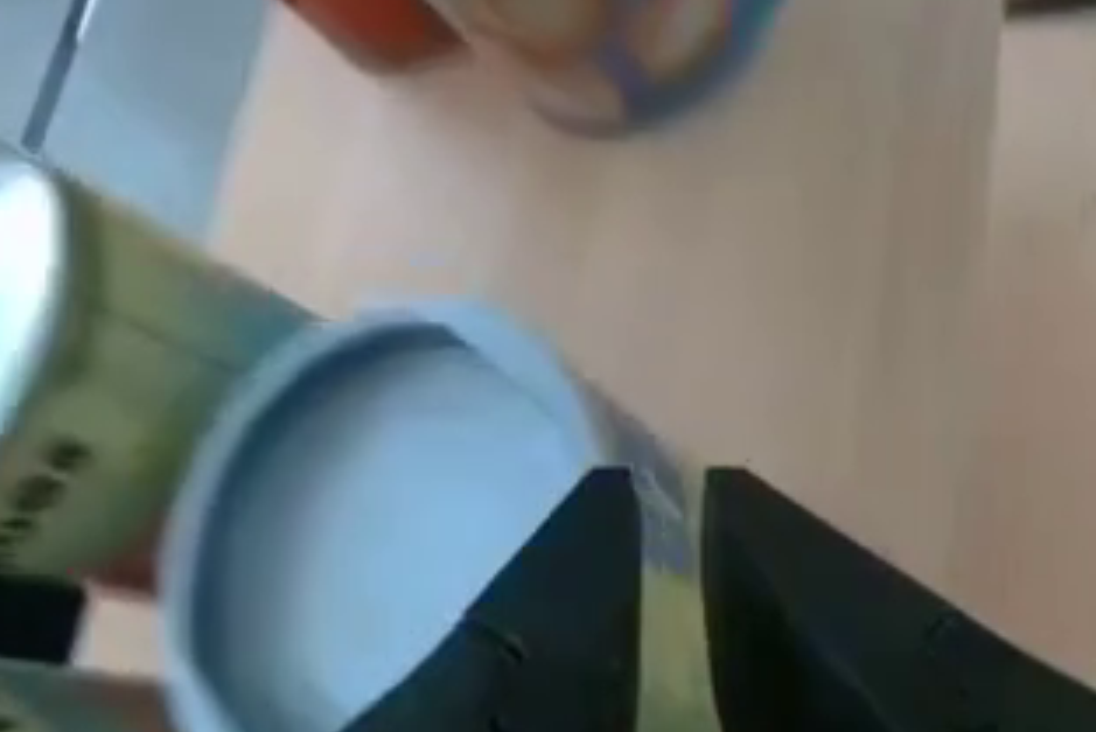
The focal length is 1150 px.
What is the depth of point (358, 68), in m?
0.288
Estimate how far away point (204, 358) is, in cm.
17.9
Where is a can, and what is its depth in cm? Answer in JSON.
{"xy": [12, 348], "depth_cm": 15.7}
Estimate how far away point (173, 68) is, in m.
1.925
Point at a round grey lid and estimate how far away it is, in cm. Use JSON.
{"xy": [404, 443], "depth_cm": 13.8}
